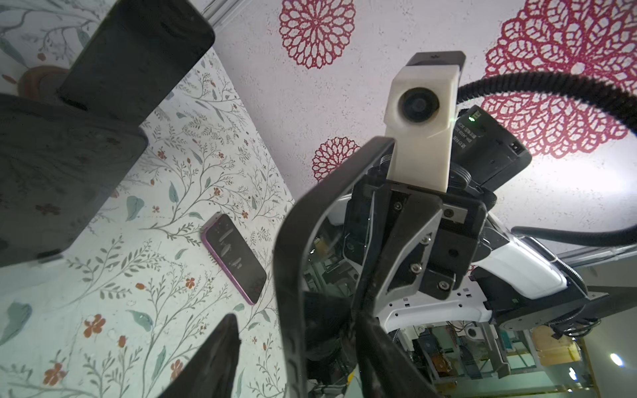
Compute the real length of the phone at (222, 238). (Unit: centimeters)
around 14.9 cm
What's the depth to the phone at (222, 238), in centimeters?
About 36.7 cm.
